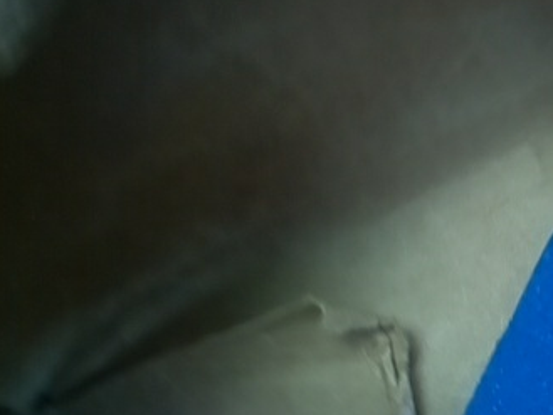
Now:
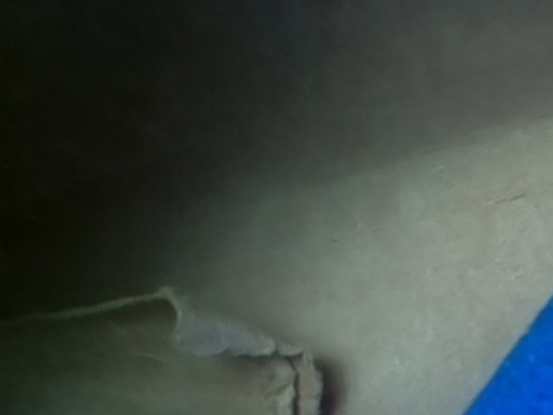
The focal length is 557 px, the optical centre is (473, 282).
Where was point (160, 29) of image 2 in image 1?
[264, 140]
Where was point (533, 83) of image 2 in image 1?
[498, 129]
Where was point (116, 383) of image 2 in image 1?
[264, 378]
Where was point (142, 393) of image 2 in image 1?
[283, 380]
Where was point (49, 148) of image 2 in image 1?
[190, 229]
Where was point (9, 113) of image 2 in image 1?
[167, 209]
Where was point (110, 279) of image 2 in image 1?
[238, 313]
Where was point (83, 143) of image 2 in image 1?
[212, 222]
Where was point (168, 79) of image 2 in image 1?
[268, 170]
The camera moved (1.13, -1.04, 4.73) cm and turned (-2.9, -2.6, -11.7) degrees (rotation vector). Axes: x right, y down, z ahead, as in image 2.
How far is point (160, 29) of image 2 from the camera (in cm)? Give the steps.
In image 1: (264, 140)
Lens distortion: too large to triangulate
Depth ≈ 7.6 cm
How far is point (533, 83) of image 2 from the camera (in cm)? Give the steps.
In image 1: (498, 129)
Lens distortion: small
Without the rotation = (498, 129) rotated by (2.9, 2.6, 11.7) degrees = (558, 109)
Parallax in y = 109 - 83 = 26 px
Pixels from centre = 109 - 282 = -173 px
Depth = (focal length × move down - pixels from centre × move ahead) / parallax = (557 × (-1.04) - (-173) × 4.73) / 26 = (-579.28 - (-818.29)) / 26 = 239.01 / 26 = 9.2 cm
